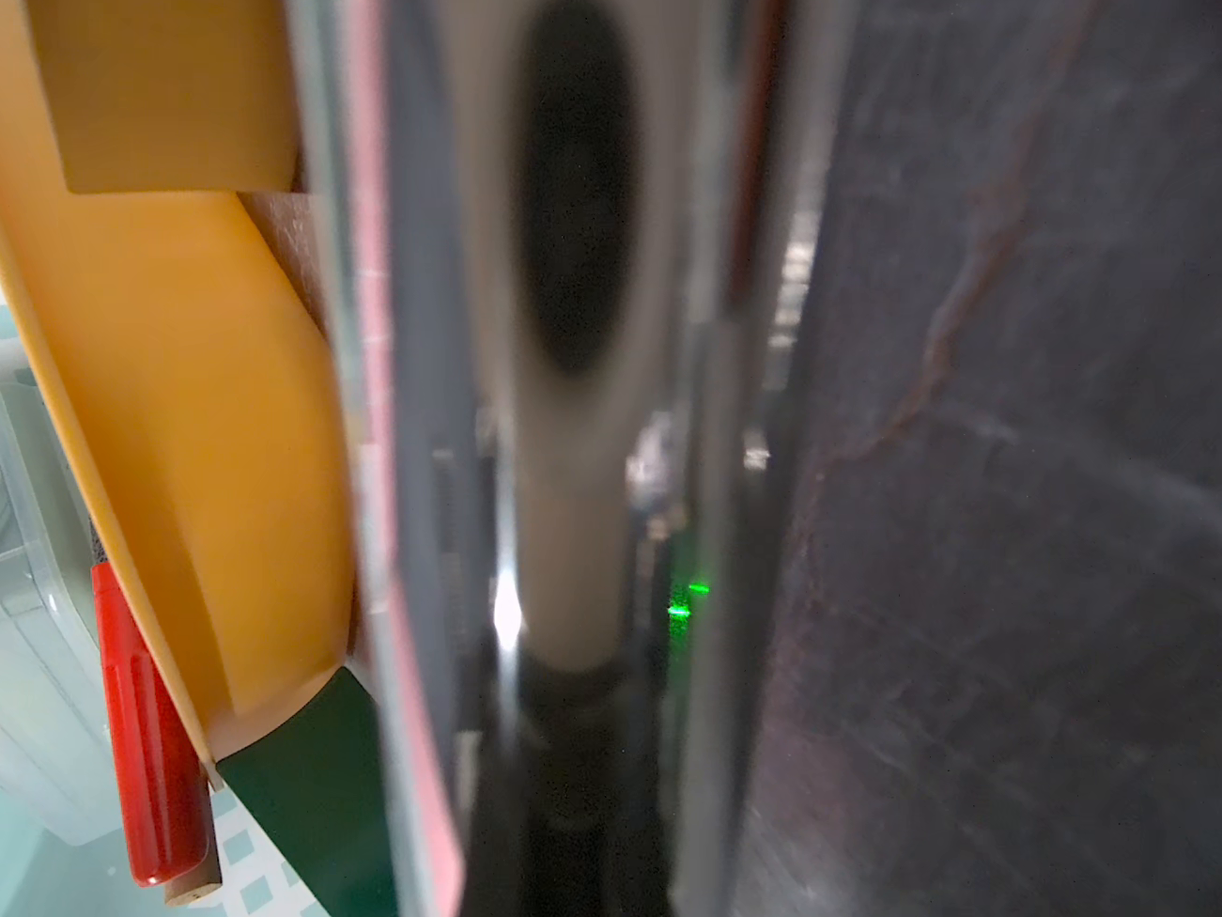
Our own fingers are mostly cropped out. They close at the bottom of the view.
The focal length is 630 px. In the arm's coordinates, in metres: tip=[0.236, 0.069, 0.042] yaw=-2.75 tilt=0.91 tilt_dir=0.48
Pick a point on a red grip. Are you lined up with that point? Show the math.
Red grip: pixel (165, 800)
Spot straight below the gripper: (707, 744)
Gap right in the picture ≈ -0.156 m
Gap up in the picture ≈ -0.110 m
Picture right, in the arm's axes = (cos(yaw), sin(yaw)) = (cos(-2.75), sin(-2.75)) = (-0.924, -0.382)
Picture up, in the arm's axes = (-sin(yaw), cos(yaw)) = (0.382, -0.924)
Move = gap right * picture right + gap up * picture up = -0.156 * (-0.924, -0.382) + (-0.110) * (0.382, -0.924) = (0.102, 0.161) m
Goal = tip + move = (0.236, 0.069) + (0.102, 0.161) = (0.338, 0.230) m
Distance to move = sqrt(0.102^2 + 0.161^2) = 0.191 m
Lined up (within 0.02 m)? 0.191 >= 0.02, so no
